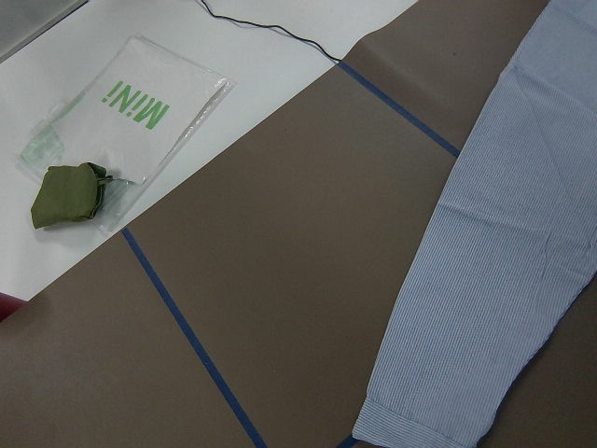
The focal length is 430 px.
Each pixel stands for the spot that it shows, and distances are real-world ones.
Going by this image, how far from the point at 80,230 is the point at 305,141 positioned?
1.404ft

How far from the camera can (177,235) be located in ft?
1.927

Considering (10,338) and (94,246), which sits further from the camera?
(94,246)

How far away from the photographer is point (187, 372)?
0.508 metres

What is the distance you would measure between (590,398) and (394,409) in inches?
7.42

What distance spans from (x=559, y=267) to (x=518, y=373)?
0.127 m

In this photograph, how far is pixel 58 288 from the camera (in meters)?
0.590

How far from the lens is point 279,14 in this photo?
2.874ft

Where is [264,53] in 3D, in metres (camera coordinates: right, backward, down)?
(-0.067, -0.839, -0.334)

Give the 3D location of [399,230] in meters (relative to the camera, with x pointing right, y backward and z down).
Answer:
(0.122, -0.527, 0.004)

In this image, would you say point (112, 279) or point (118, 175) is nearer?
point (112, 279)

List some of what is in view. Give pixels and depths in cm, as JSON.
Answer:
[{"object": "green pouch", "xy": [66, 196], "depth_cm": 73.3}]

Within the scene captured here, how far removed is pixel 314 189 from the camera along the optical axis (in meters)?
0.574

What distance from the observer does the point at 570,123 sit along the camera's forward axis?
0.536m

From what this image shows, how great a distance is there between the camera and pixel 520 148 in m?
0.536

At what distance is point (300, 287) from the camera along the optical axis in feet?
1.716

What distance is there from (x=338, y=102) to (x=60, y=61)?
2.269 ft
